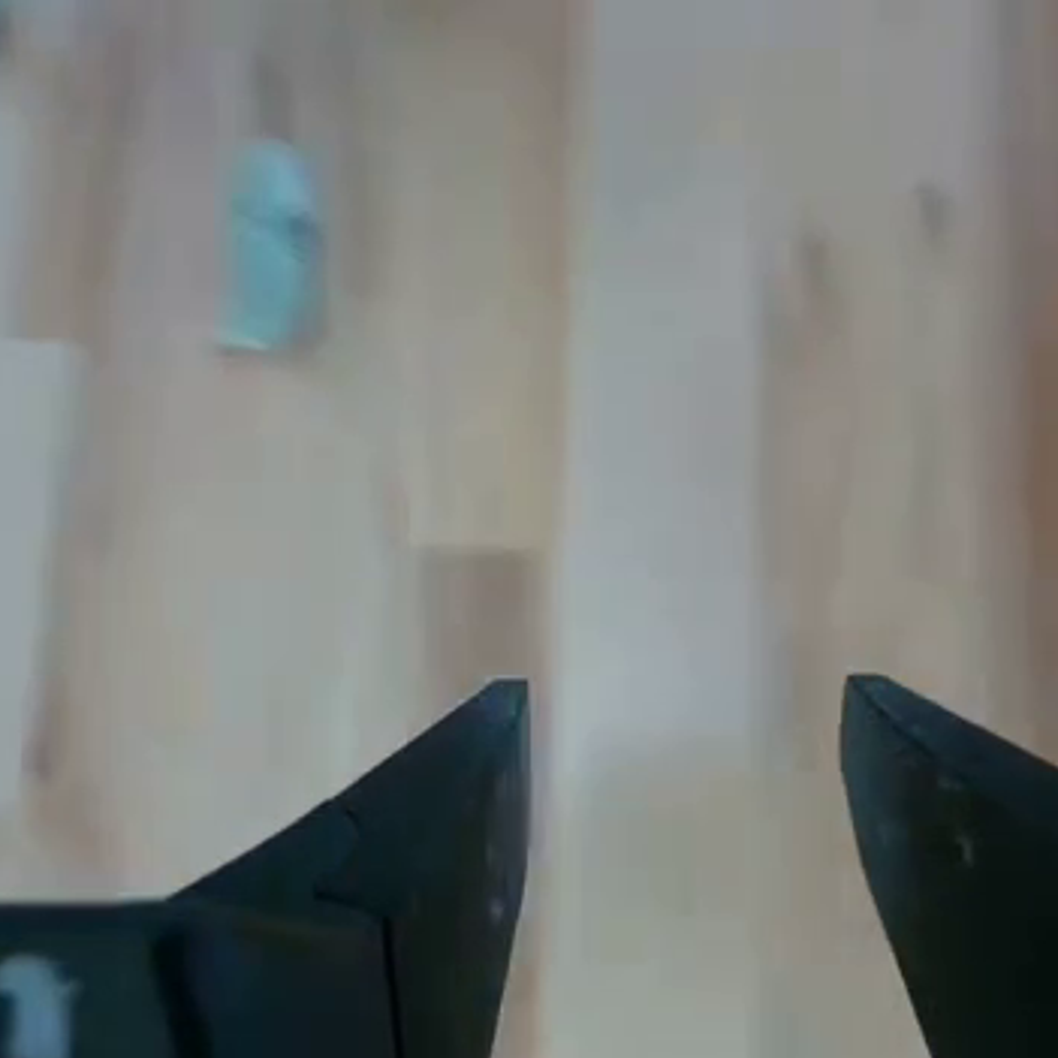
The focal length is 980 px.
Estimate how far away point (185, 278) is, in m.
0.25
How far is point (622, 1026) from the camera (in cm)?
19.6
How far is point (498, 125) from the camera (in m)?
0.23
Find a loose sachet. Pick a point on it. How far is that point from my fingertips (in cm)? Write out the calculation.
Where the fingertips would meet: pixel (697, 723), depth ≈ 11.0 cm
Loose sachet: pixel (269, 248), depth ≈ 23.1 cm
Ahead = object depth - fingertip depth = 23.1 - 11.0 = 12.1 cm
Right of the fingertips ≈ -9.0 cm
Down from the fingertips ≈ -9.1 cm
Total distance = √(ahead² + right² + down²) = √(12.1² + (-9.0)² + (-9.1)²) = 17.6 cm
